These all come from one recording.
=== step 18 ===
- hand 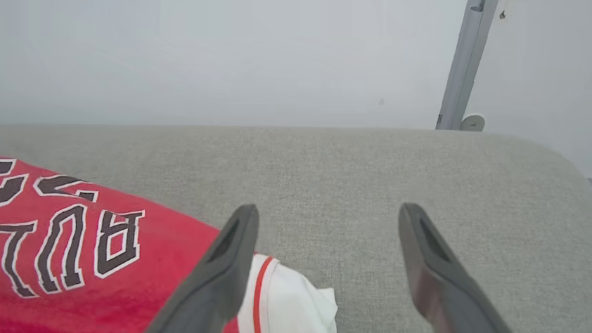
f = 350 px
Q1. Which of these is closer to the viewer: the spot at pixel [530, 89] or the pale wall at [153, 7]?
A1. The pale wall at [153, 7].

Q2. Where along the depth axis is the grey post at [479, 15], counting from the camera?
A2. 20.1 inches.

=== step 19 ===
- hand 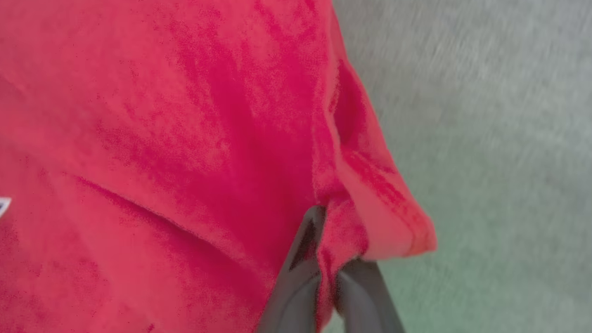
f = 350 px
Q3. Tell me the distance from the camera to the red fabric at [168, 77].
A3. 4.7 inches.

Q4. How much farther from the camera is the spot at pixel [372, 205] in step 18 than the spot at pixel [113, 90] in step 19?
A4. 7.9 inches.

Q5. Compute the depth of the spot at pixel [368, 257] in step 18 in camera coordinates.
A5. 11.1 inches.

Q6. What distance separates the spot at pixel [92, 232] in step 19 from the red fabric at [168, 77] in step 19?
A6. 2.3 inches.

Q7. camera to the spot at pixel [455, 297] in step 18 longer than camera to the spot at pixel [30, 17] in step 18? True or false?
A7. False.

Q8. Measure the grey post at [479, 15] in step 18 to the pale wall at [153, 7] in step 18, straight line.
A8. 19.0 inches.

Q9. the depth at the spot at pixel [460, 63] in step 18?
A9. 21.8 inches.

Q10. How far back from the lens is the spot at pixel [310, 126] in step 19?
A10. 4.4 inches.

